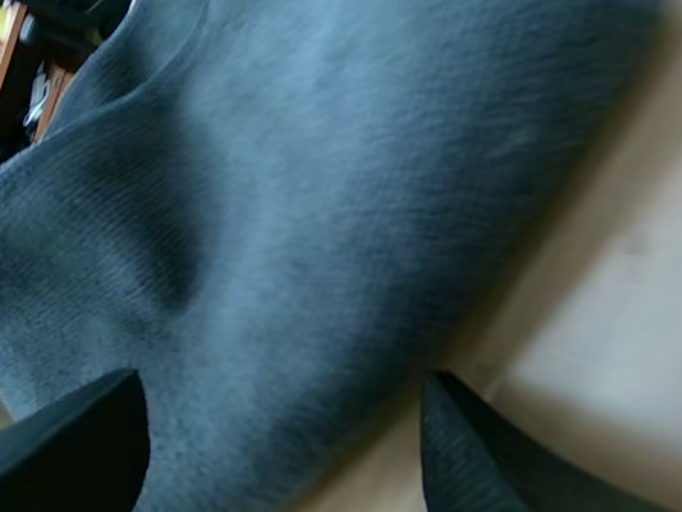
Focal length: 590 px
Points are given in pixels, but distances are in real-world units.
* **the point at 483,479–the point at 162,230 distance:** 0.142 metres.
* **range to the point at 390,476:** 0.138 metres.
* **distance the point at 425,252 to the point at 117,345:** 0.117 metres.
* **the point at 425,252 distance from viewpoint:** 0.119 metres.
* **the point at 162,230 z-depth:** 0.194 metres.
* **the point at 117,345 depth:** 0.190 metres.
